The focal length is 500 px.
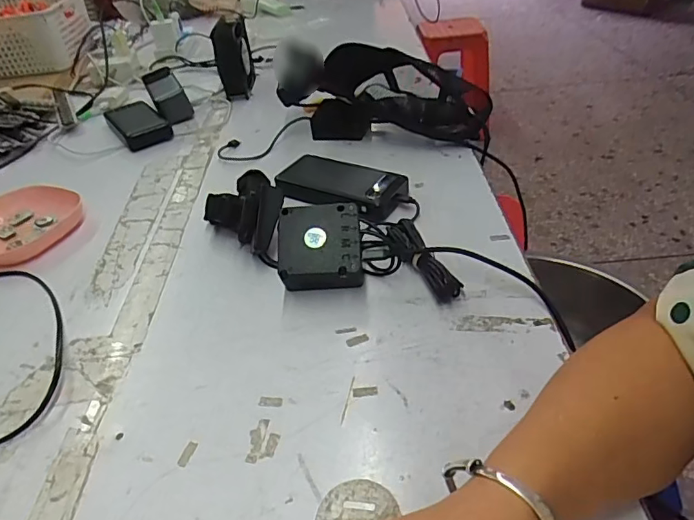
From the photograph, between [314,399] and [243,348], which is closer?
[314,399]

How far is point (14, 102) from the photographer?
0.926 m

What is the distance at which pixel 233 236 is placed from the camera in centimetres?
58.3

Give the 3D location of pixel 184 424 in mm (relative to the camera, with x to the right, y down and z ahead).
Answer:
(-127, 129, 393)

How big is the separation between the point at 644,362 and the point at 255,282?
13.77 inches

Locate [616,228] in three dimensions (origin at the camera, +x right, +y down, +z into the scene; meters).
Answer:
(0.906, -0.107, 1.684)

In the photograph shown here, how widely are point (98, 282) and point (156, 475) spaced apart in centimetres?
25.9

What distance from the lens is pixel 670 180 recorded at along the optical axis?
1826 millimetres

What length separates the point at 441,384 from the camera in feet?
1.296

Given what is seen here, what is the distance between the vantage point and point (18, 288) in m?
0.549

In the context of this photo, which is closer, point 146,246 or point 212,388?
point 212,388

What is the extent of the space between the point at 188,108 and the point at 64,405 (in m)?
0.611

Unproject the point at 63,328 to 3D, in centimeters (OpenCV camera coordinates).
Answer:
(-27.8, 6.7, 49.1)

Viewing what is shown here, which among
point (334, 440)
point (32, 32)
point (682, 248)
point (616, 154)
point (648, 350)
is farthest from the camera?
point (616, 154)

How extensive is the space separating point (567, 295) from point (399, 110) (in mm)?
374

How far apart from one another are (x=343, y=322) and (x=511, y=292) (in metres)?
0.159

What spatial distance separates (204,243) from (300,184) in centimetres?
13.6

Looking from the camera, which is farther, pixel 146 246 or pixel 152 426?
pixel 146 246

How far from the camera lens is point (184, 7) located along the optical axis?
1.527m

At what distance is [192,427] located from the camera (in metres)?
0.390

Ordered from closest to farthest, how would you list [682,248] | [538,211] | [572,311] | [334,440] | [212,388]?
[334,440] < [212,388] < [572,311] < [682,248] < [538,211]

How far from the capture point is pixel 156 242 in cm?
59.3

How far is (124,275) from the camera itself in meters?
0.548
